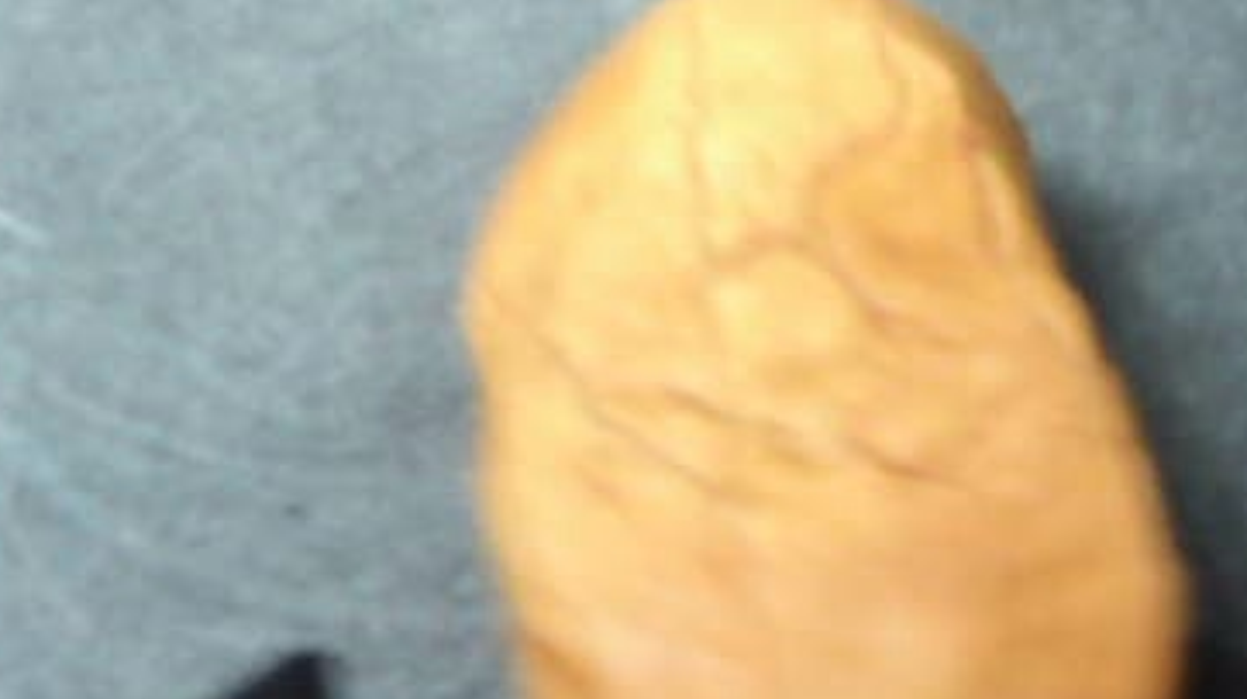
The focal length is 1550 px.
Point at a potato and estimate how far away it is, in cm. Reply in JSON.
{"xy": [807, 538], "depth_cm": 10.6}
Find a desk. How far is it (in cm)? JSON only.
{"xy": [36, 18], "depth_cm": 18.5}
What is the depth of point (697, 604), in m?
0.106
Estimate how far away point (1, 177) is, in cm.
17.7
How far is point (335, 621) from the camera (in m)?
0.156
